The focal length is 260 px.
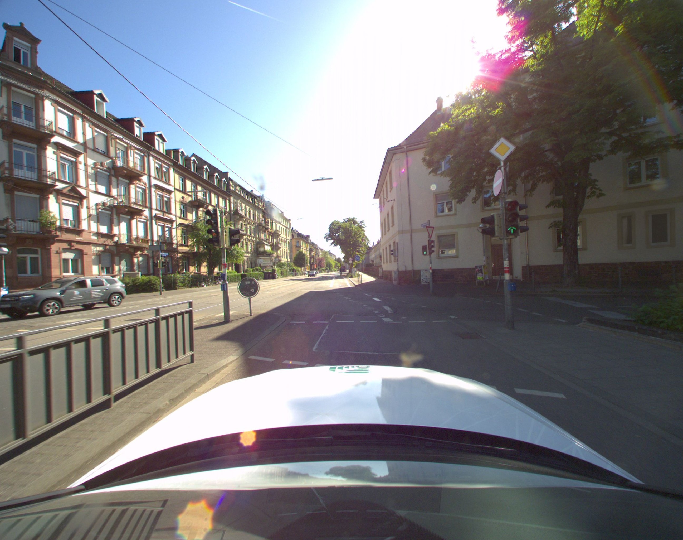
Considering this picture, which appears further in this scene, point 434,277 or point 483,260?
point 434,277

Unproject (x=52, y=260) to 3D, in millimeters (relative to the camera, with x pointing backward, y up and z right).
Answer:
(-19032, 593, -21868)

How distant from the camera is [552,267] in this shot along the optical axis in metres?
15.5

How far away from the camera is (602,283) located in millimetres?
12906

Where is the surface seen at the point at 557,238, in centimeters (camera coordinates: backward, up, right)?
(-1547, 178, 1277)

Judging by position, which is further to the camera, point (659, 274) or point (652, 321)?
point (659, 274)

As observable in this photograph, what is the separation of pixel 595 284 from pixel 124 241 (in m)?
36.6

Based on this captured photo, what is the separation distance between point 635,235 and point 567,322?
12.7 meters

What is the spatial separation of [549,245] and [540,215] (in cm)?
186

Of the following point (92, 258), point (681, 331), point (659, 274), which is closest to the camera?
point (681, 331)

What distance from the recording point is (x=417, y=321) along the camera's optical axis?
7.35m

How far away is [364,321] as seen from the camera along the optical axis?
7.49 meters

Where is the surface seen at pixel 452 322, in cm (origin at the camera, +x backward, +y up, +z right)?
(-706, -148, 292)

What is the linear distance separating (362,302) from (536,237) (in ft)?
40.5

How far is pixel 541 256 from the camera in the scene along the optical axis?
1580cm

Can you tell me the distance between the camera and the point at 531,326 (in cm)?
625

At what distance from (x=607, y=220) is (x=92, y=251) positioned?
37292 mm

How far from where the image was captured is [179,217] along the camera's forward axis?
33470 millimetres

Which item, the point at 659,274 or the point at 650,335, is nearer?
the point at 650,335

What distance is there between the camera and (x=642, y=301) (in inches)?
199

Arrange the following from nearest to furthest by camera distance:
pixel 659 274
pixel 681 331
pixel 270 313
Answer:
pixel 681 331, pixel 270 313, pixel 659 274

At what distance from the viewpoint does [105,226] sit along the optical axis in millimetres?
23566

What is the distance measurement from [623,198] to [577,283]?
234 inches
